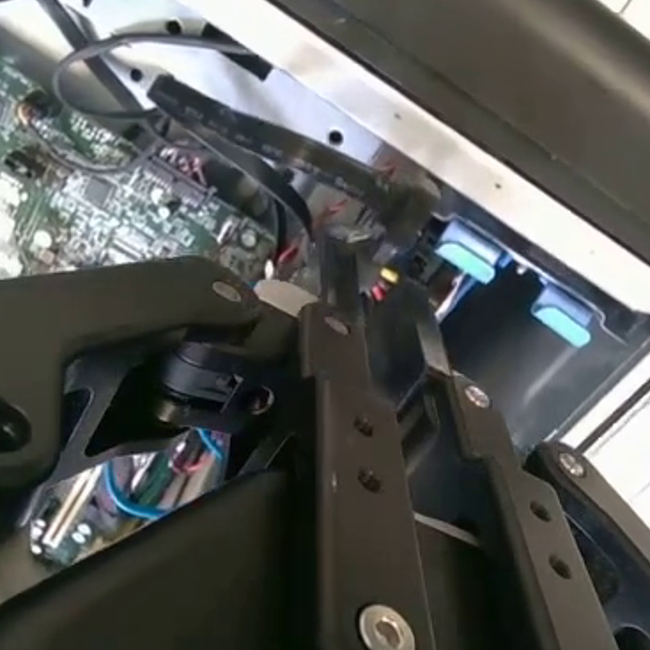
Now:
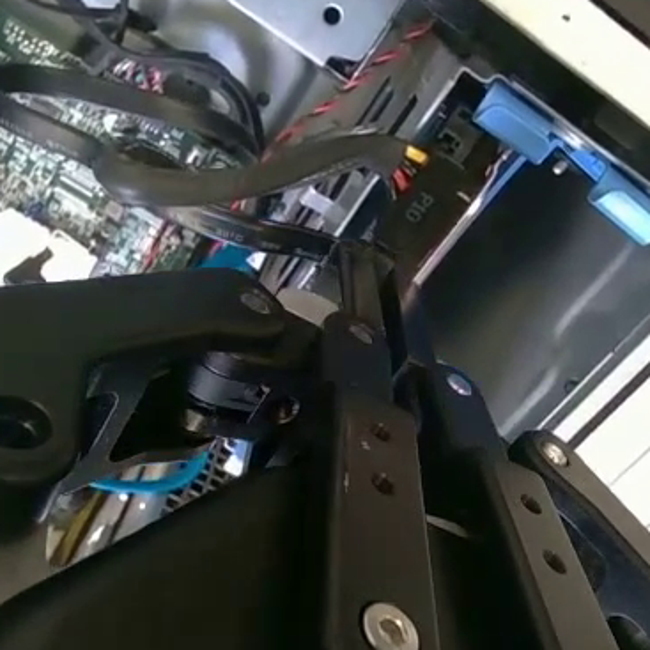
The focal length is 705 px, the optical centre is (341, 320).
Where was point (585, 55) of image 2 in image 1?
[514, 213]
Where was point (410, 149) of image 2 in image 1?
[384, 270]
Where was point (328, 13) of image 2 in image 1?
[333, 134]
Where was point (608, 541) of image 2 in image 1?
on the gripper
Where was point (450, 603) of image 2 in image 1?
on the gripper
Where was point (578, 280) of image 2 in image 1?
[543, 358]
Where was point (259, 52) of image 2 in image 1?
hidden
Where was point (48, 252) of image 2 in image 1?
hidden
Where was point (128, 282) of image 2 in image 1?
on the gripper
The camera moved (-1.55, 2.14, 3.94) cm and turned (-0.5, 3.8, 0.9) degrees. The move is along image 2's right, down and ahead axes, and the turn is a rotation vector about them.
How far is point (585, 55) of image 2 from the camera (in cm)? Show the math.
Same point in image 1: (514, 213)
Lens distortion: small
Corrected for the turn = (514, 213) rotated by (0.5, -3.8, -0.9) degrees = (464, 206)
Parallax in y = 206 − 55 = 151 px
Pixels from centre = 206 − 320 = -114 px
Depth = (focal length × move down − pixels from centre × move ahead) ÷ parallax = (705 × 2.14 − (-114) × 3.94) ÷ 151 = (1508.7 − (-449.16)) ÷ 151 = 1957.86 ÷ 151 = 13.0 cm
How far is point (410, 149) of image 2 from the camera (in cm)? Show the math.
Same point in image 1: (384, 270)
Lens distortion: small
Corrected for the turn = (384, 270) rotated by (0.5, -3.8, -0.9) degrees = (336, 264)
Parallax in y = 264 − 149 = 115 px
Pixels from centre = 264 − 320 = -56 px
Depth = (focal length × move down − pixels from centre × move ahead) ÷ parallax = (705 × 2.14 − (-56) × 3.94) ÷ 115 = (1508.7 − (-220.64)) ÷ 115 = 1729.34 ÷ 115 = 15.0 cm
